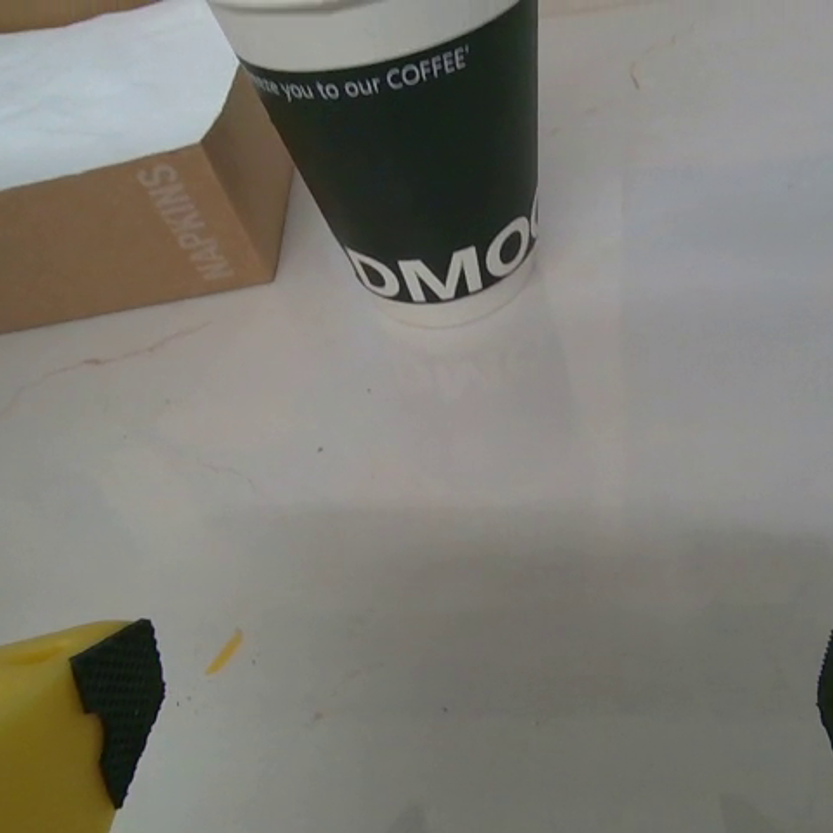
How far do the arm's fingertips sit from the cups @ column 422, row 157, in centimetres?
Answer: 12.8cm.
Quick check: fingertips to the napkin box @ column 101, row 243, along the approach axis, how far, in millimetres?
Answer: 170mm.
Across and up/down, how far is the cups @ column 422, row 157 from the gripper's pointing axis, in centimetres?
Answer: 1.7cm left, 5.3cm up.
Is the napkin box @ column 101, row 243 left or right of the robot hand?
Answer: Left.
